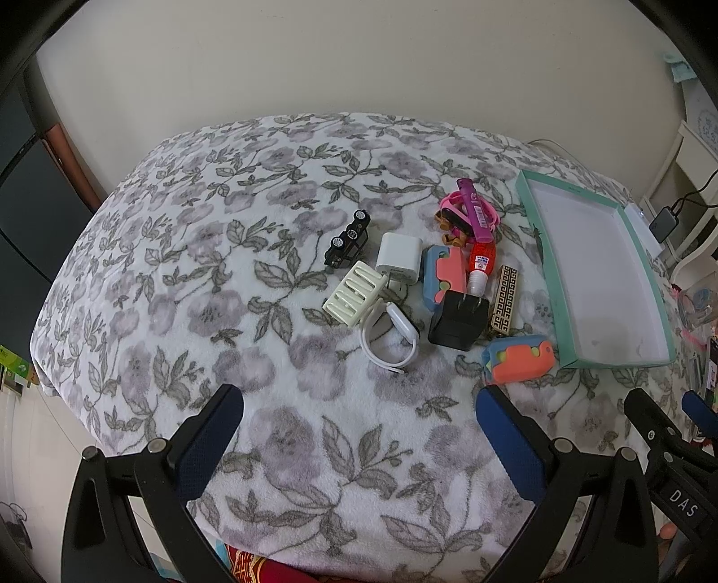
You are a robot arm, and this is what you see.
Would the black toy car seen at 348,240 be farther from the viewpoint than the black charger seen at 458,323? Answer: Yep.
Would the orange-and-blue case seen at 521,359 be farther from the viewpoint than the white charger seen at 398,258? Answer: Nope.
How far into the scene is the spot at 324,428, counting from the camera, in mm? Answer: Its depth is about 214 millimeters.
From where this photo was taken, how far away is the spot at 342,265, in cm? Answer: The spot at 342,265 sits about 27.9 centimeters away.
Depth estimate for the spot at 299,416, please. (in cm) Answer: It's about 22.0 centimeters away.
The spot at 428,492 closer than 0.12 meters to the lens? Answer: Nope.
